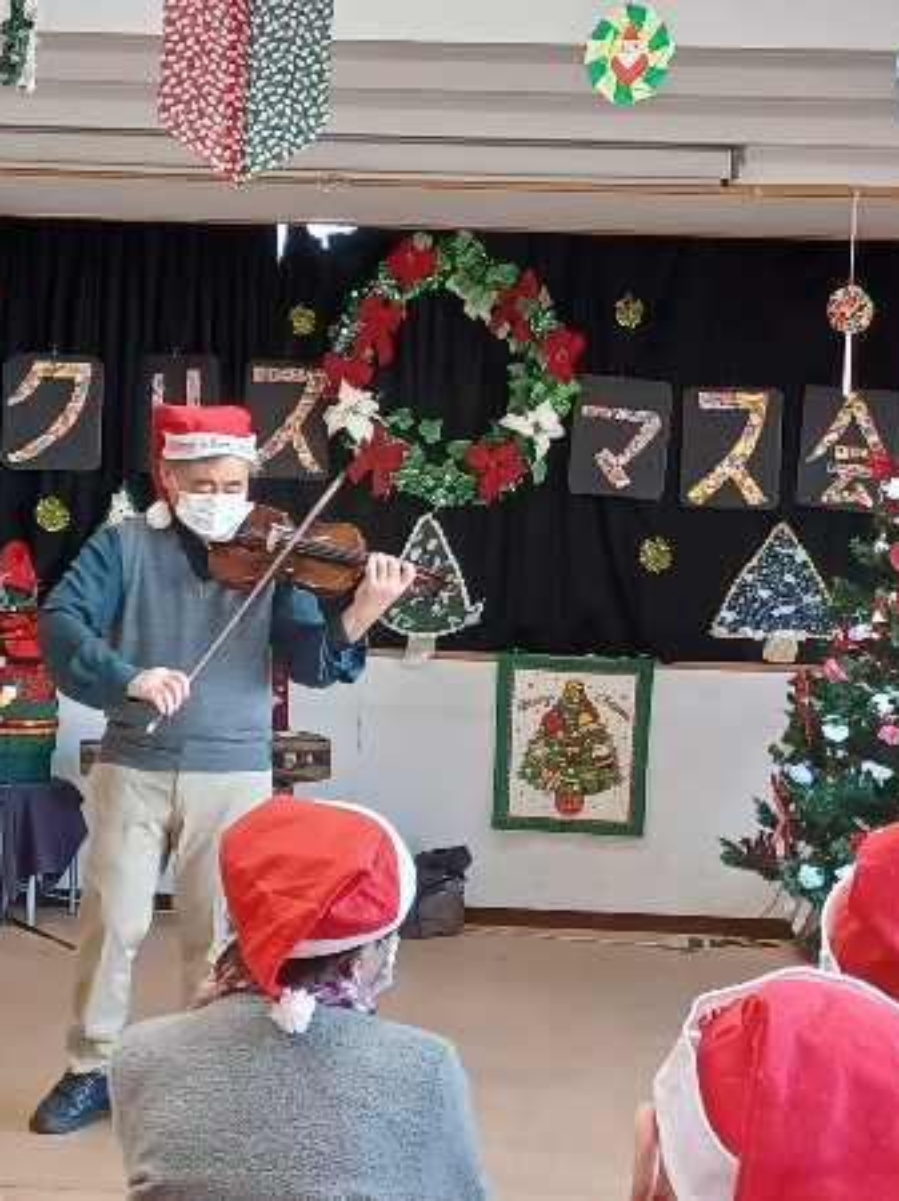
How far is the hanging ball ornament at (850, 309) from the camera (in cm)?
628.9
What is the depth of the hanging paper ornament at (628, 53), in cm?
471.1
